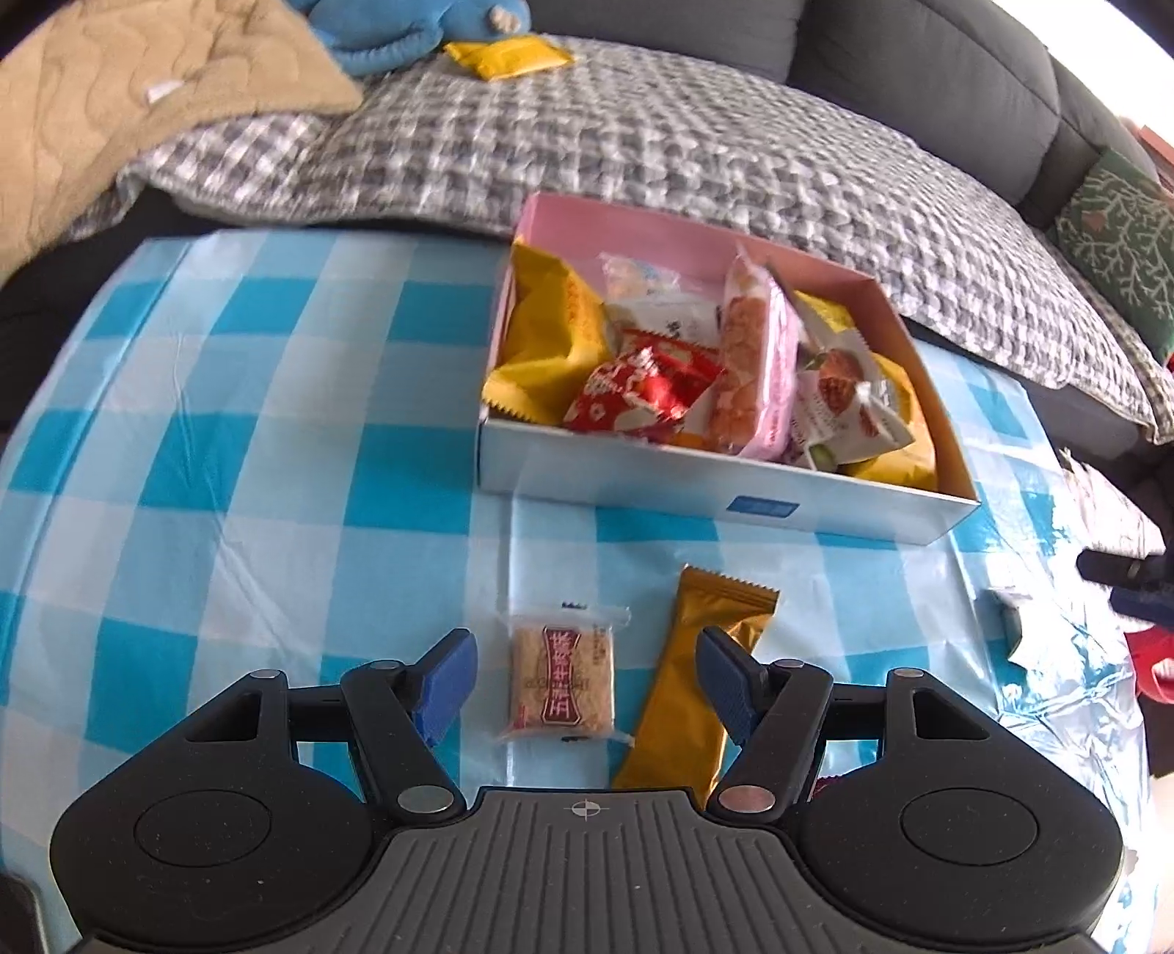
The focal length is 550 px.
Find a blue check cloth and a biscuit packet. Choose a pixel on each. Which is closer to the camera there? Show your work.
Blue check cloth: pixel (238, 468), depth ≈ 21.4 cm
Biscuit packet: pixel (564, 654), depth ≈ 18.7 cm
Depths: 18.7 < 21.4
Answer: biscuit packet
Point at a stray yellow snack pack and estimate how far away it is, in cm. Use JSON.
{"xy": [519, 54], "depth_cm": 39.7}
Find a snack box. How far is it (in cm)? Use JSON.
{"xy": [519, 459], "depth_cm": 21.2}
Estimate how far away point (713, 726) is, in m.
0.184
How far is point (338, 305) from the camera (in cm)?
27.6
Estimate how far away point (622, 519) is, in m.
0.240
